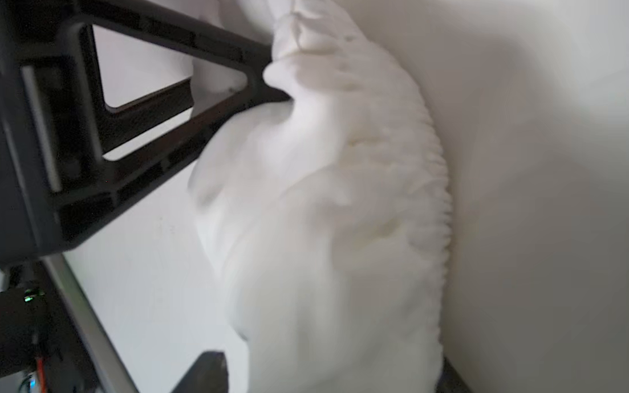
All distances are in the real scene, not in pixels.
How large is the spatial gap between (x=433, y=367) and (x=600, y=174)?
5.8cm

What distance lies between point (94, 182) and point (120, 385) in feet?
0.722

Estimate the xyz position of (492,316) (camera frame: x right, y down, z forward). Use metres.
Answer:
(0.051, 0.031, 0.113)

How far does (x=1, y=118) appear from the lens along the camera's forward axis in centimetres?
8.5

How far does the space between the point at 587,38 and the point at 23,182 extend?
136 millimetres

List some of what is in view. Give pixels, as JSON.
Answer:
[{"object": "waistband", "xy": [366, 169]}]

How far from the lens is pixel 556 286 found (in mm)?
102

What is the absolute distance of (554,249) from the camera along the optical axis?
101 mm

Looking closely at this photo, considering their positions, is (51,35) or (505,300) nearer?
(51,35)

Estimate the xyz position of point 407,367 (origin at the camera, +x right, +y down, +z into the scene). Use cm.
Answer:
(1.8, 3.0, 7.8)

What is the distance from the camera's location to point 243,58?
11.3 cm

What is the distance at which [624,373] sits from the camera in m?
0.095

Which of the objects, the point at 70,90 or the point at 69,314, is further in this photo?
the point at 69,314

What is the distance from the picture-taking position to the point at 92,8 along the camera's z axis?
0.092 metres

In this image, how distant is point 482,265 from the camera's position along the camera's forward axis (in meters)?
0.113

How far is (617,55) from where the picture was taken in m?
0.085

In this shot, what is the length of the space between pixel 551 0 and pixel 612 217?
0.168 feet
